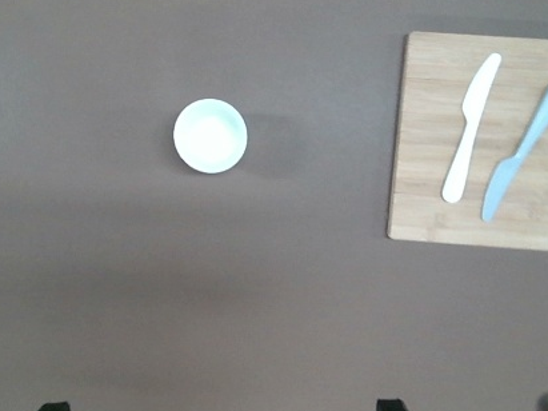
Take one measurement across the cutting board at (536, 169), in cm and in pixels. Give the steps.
Actual size ~ 23.7 cm
Edges: (531, 248), (545, 40)
Size in pixels = sqrt((545 - 531)**2 + (248 - 40)**2) = 208 px
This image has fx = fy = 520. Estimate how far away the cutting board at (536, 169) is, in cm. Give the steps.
Depth = focal length * actual size / size in pixels = 520 * 23.7 / 208 = 59.2 cm
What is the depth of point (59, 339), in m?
0.658
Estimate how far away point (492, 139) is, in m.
0.588
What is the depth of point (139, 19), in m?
0.599
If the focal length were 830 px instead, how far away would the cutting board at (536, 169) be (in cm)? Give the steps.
Depth = focal length * actual size / size in pixels = 830 * 23.7 / 208 = 94.6 cm
